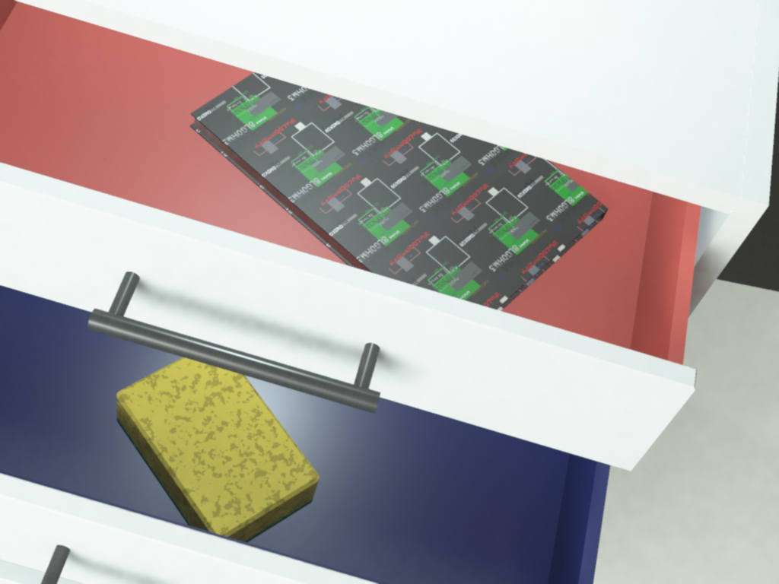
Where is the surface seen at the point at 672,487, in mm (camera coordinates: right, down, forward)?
(271, 188, 1208)

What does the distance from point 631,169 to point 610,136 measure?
0.021 metres

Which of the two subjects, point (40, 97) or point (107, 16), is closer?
point (107, 16)

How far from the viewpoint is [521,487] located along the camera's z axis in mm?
783

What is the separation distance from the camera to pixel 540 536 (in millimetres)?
767

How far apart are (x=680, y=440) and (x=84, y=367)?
0.671 meters

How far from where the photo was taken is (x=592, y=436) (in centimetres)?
65.5

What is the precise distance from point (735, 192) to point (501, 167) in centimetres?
15.7

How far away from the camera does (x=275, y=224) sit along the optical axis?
720mm

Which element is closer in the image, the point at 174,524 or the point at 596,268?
the point at 174,524

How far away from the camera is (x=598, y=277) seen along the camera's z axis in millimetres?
741

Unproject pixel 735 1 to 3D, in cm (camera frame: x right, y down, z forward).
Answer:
(20.0, -16.8, 73.0)

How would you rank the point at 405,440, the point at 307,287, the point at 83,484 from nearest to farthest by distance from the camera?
the point at 307,287
the point at 83,484
the point at 405,440

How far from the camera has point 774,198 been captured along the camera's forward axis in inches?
97.83

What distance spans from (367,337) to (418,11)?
184 mm

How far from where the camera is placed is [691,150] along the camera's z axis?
659mm

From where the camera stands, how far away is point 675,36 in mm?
705
